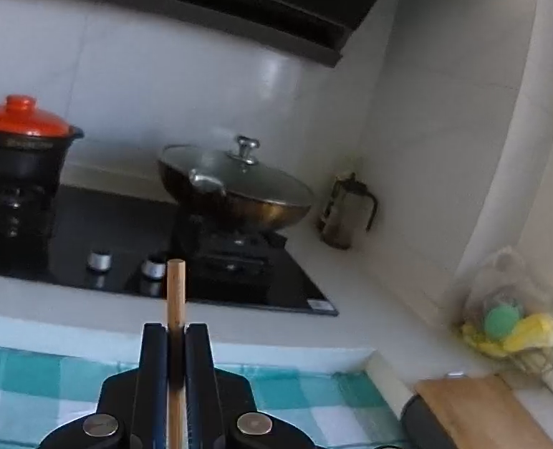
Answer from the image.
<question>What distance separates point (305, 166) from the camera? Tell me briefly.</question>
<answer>I'd say 120.3 cm.</answer>
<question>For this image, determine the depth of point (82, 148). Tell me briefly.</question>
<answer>Estimated at 96.3 cm.</answer>
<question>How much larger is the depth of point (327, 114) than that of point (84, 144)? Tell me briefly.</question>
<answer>21.0 cm farther.</answer>
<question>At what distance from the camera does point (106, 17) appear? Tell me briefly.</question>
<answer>I'd estimate 87.1 cm.</answer>
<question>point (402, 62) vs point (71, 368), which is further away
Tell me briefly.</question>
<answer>Probably point (402, 62).</answer>
